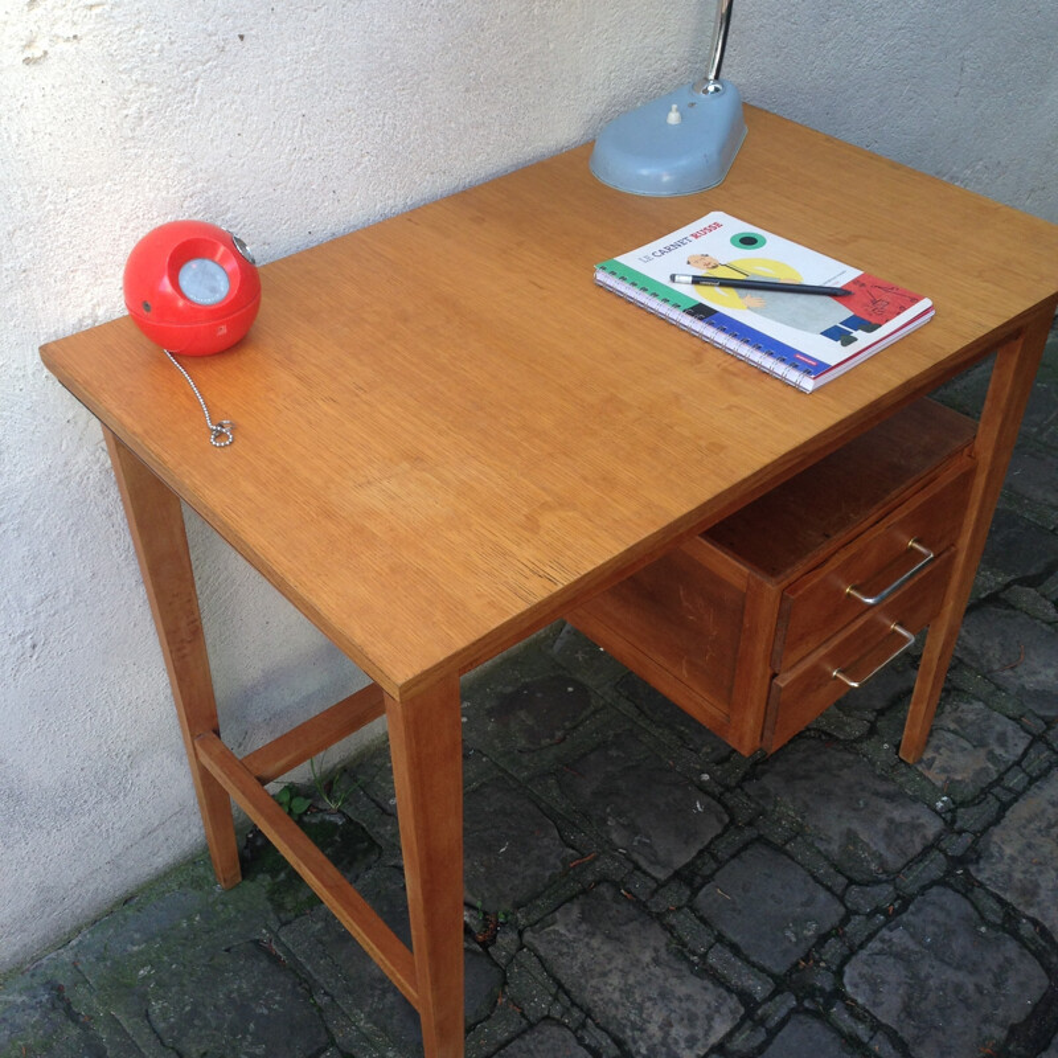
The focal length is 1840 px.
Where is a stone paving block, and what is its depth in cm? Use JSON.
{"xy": [847, 808], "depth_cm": 175.6}
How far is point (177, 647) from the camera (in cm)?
152.2
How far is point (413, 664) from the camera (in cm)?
110.8
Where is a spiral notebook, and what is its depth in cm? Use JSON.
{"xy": [765, 314], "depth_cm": 137.0}
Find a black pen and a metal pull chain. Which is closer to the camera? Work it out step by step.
Black pen: at (758, 284), depth ≈ 139.4 cm
Metal pull chain: at (214, 427), depth ≈ 126.6 cm
Comparison: 126.6 < 139.4
Closer: metal pull chain
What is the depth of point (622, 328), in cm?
137.4
